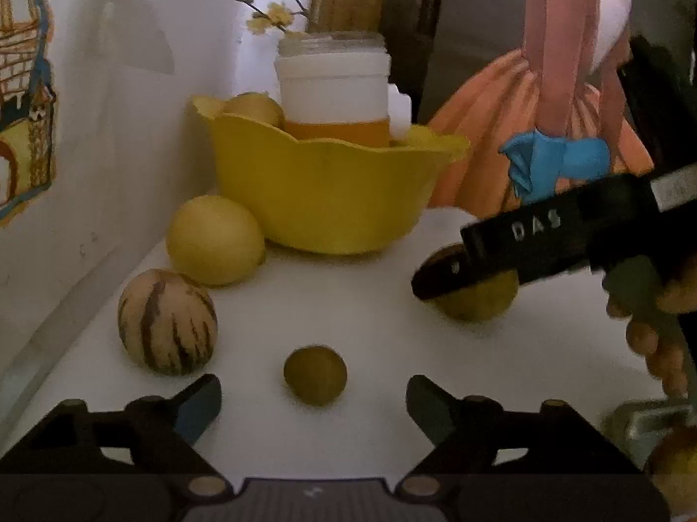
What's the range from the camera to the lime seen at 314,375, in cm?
about 15.6 cm
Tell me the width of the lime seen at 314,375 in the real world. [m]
about 0.029 m
